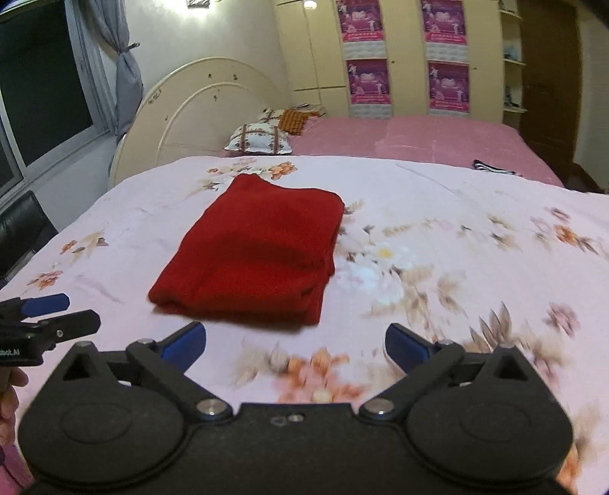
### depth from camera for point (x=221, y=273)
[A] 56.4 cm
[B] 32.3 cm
[B]

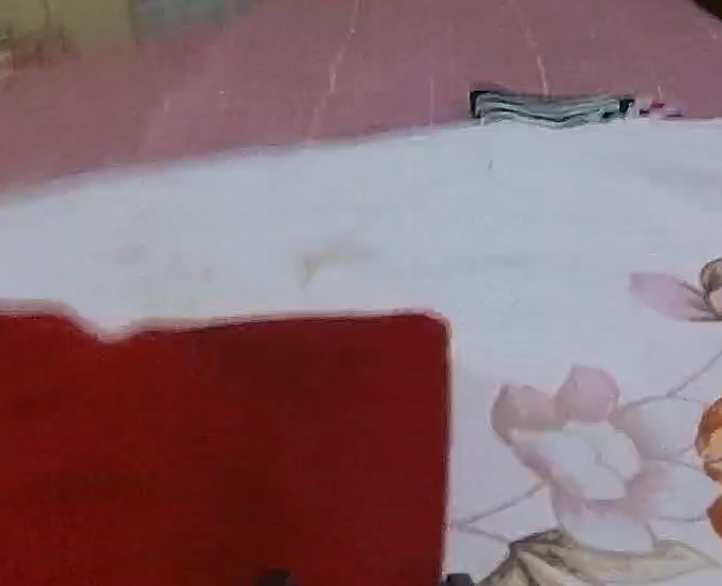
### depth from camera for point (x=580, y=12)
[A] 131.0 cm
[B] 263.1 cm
[A]

